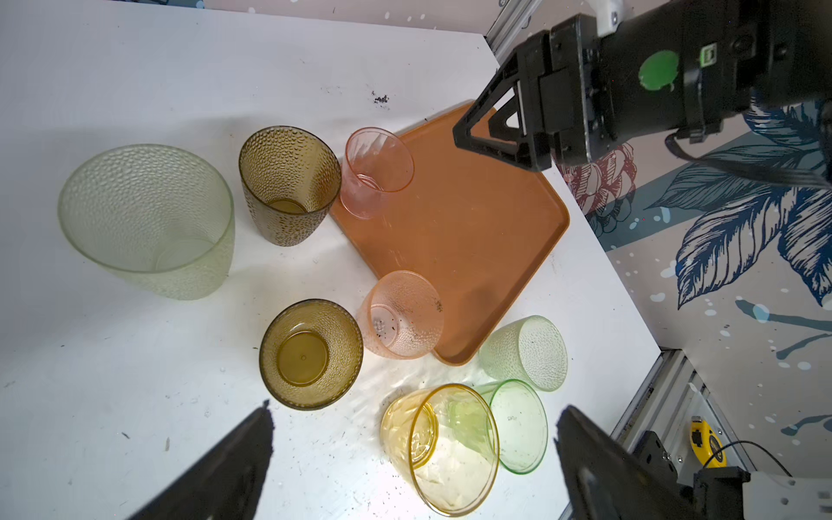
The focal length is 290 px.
Suppose another picture is butted against this photo's right edge. Is the frosted tumbler at (145, 204) nearer that shared border than the opposite edge?
Answer:
No
Relative to the frosted tumbler at (145, 204), is steering to the left a move toward or away from it?
Answer:
Toward
